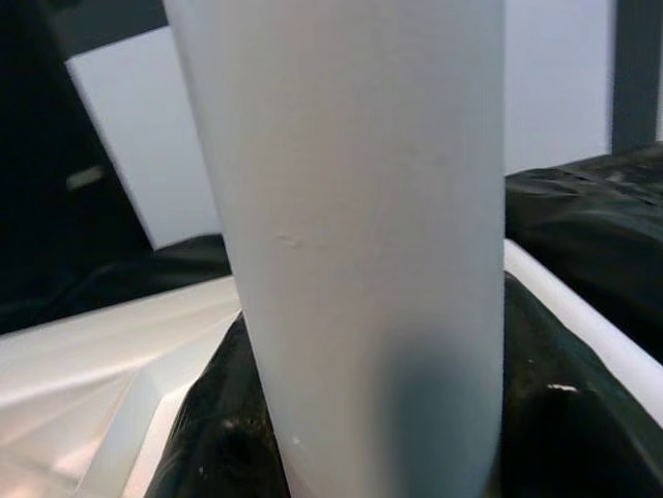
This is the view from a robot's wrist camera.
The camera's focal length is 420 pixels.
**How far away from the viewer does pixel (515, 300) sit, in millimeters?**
approximately 69 millimeters

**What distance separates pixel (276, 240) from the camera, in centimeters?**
approximately 5.5 centimeters

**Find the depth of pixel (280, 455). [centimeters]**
approximately 6.2 centimeters

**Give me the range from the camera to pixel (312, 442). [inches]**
approximately 2.3 inches

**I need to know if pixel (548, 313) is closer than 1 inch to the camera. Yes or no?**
no

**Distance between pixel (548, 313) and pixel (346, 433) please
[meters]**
approximately 0.037 meters

